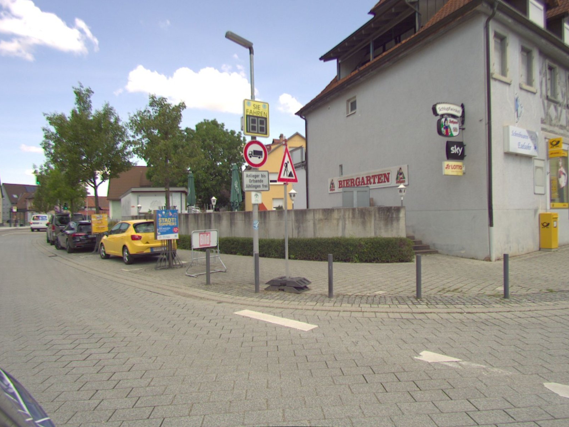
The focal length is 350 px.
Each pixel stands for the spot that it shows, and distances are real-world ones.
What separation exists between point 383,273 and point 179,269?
588cm

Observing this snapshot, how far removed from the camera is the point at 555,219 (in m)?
11.9

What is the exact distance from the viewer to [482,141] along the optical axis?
10.4 metres

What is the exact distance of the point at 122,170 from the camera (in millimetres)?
15361

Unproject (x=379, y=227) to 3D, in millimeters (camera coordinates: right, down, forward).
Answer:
(3059, 447, 11318)

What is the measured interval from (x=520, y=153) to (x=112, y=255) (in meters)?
14.2

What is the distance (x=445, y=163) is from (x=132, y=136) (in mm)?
9167

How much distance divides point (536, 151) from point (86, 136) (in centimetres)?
1625

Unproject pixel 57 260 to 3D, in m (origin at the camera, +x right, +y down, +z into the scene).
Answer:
(-9.00, 1.82, 14.34)

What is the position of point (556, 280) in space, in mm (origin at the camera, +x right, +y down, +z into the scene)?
(5772, 1385, 7379)

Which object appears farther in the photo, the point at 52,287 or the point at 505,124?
the point at 505,124

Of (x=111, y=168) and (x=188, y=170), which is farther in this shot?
(x=111, y=168)

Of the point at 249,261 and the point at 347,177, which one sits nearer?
the point at 249,261

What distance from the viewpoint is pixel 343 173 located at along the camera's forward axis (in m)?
17.3

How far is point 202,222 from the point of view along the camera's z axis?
1684cm

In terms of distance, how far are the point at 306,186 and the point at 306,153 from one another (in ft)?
6.25

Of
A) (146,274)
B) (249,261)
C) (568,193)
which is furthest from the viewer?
(568,193)

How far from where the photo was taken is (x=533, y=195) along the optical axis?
11.9m

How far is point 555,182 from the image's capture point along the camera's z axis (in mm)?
13011

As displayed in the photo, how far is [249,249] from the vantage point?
13.1 m

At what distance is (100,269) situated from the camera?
36.5 ft

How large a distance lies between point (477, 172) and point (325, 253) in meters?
5.22

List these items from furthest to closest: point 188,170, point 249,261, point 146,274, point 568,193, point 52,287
point 568,193, point 249,261, point 188,170, point 146,274, point 52,287
